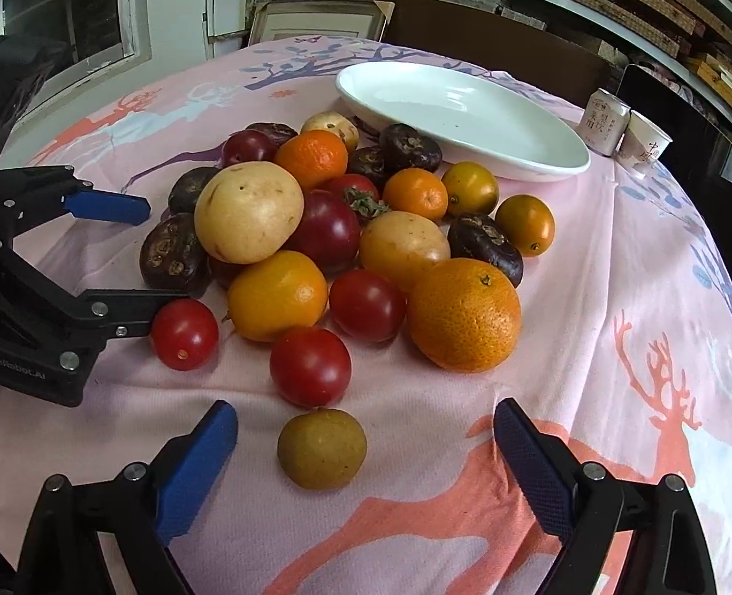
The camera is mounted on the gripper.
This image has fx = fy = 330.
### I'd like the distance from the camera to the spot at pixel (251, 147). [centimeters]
The camera is separated from the spot at pixel (251, 147) by 17.7 centimeters.

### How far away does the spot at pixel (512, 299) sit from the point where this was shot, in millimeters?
The distance from the camera to the spot at pixel (512, 299) is 118 millimeters.

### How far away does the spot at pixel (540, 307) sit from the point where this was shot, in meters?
Seen from the camera, the spot at pixel (540, 307) lies at a depth of 0.157 meters.

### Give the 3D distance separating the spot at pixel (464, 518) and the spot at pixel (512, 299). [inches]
The spot at pixel (464, 518) and the spot at pixel (512, 299) are 3.3 inches apart.

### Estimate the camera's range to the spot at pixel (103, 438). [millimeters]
In this image, the depth of the spot at pixel (103, 438) is roughly 94 millimeters.

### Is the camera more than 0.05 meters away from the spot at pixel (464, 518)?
yes

